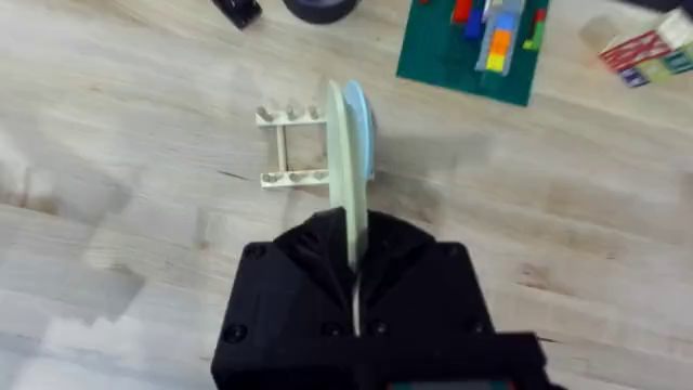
Looking at this photo, what's the depth of the spot at pixel <83, 141> (metres)? Leave out the unit.
0.435

The spot at pixel <18, 248> closer than 0.64m to the lens?
Yes.

The spot at pixel <378, 164>: more than 0.3m from the lens or not?
Yes.

